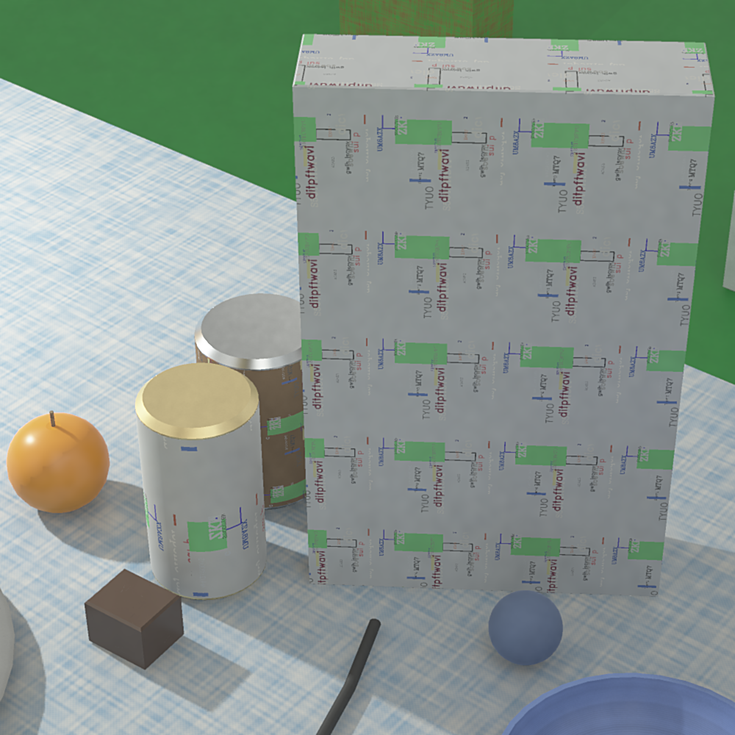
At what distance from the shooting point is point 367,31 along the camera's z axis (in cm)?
277.9

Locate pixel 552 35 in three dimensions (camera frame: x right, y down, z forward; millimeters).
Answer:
(293, -525, 3003)

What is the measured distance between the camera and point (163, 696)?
1002 millimetres

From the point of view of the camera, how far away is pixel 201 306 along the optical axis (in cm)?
129.6

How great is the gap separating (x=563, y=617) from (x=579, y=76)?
0.317m

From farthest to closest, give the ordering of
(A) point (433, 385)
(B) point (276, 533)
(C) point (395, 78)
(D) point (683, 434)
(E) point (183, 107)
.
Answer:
1. (E) point (183, 107)
2. (D) point (683, 434)
3. (B) point (276, 533)
4. (A) point (433, 385)
5. (C) point (395, 78)

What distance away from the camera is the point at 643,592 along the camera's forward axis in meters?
1.059

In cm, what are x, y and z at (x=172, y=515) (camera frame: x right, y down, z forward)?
(-10.5, 8.0, 102.4)

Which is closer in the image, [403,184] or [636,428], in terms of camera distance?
[403,184]

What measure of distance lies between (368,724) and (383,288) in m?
0.228

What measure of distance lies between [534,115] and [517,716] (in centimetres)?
29.8

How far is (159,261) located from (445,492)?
39.7 cm

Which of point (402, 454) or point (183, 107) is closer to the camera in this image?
point (402, 454)

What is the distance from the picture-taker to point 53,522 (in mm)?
1116

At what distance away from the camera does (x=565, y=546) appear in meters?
1.042

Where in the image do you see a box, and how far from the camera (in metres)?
(495, 305), 0.951 metres

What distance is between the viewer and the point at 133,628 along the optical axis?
100.2cm

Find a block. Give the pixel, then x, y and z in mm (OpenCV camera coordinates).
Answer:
[134, 618], at (-123, 133, 1006)

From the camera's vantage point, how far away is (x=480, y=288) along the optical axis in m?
0.946
